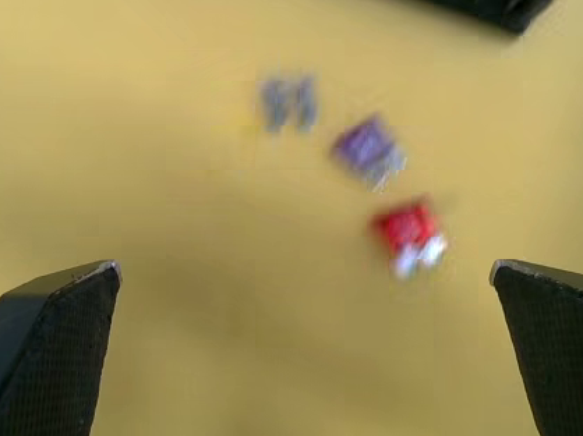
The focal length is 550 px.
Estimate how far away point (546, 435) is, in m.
0.085
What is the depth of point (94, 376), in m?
0.088
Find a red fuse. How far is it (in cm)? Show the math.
Position in the image: (409, 229)
Opposite edges: (398, 207), (424, 266)
Size in the image = √((424 - 398)² + (266 - 207)²) = 64 px
Actual size ≈ 1.9 cm
Depth = focal length × actual size / size in the image = 550 × 1.9 / 64 = 16.3 cm
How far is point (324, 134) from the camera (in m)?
0.174
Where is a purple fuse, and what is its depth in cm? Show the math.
Position in the image: (364, 146)
Opposite edges: (352, 130), (391, 176)
Size in the image = √((391 - 352)² + (176 - 130)²) = 60 px
Actual size ≈ 1.9 cm
Depth = focal length × actual size / size in the image = 550 × 1.9 / 60 = 17.4 cm
